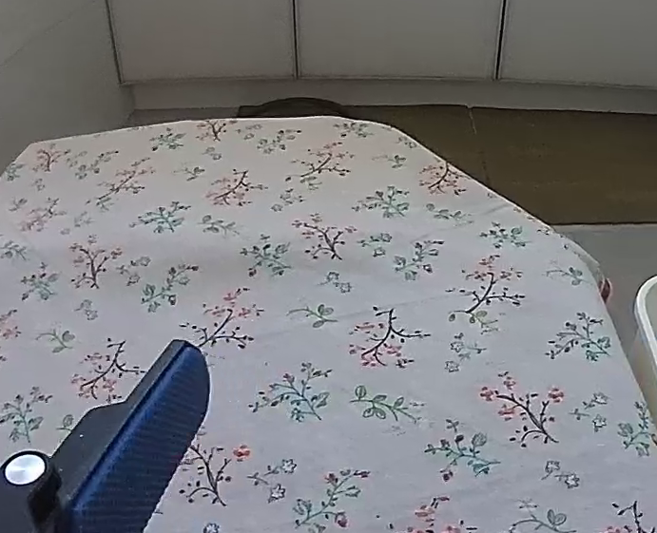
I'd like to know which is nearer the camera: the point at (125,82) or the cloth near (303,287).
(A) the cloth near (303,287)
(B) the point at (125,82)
(A) the cloth near (303,287)
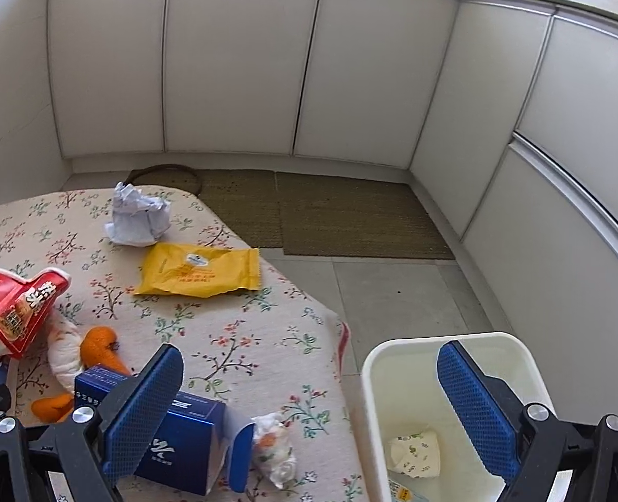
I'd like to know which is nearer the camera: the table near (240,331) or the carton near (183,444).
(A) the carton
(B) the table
(A) the carton
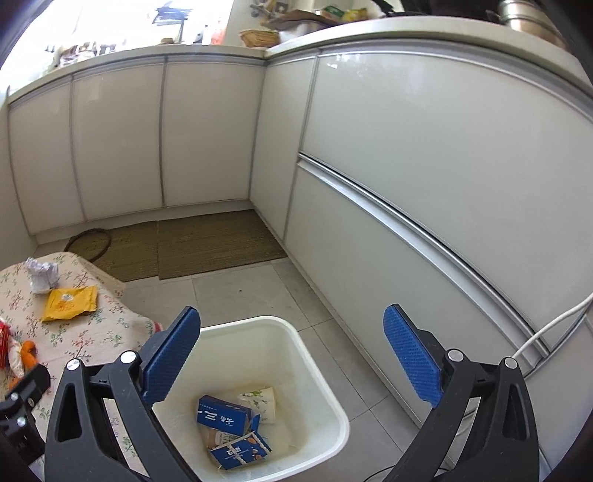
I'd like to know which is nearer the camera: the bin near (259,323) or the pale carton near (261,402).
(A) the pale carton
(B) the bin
(B) the bin
